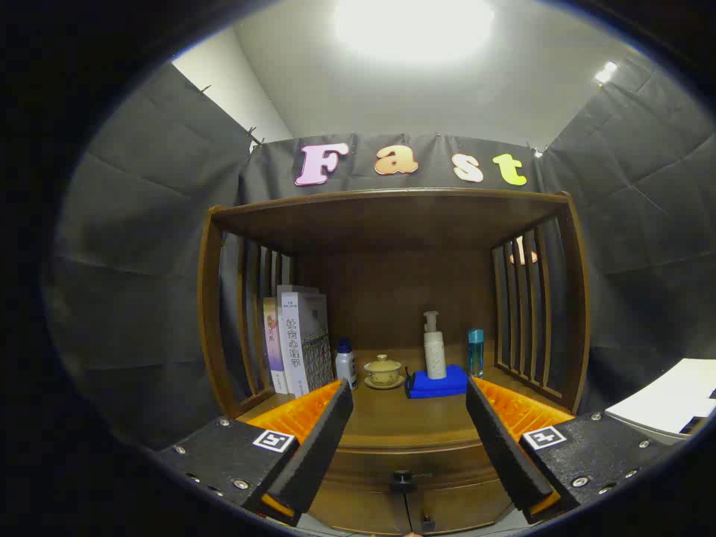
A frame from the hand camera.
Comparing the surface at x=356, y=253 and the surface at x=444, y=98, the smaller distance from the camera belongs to the surface at x=356, y=253.
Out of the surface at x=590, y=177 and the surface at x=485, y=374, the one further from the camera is the surface at x=590, y=177.
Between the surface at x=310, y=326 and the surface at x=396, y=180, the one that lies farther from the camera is the surface at x=396, y=180.
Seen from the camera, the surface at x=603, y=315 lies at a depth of 0.60 metres.
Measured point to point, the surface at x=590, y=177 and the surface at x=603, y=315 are 0.77 metres apart.
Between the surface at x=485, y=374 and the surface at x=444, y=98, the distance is 2.65 metres.
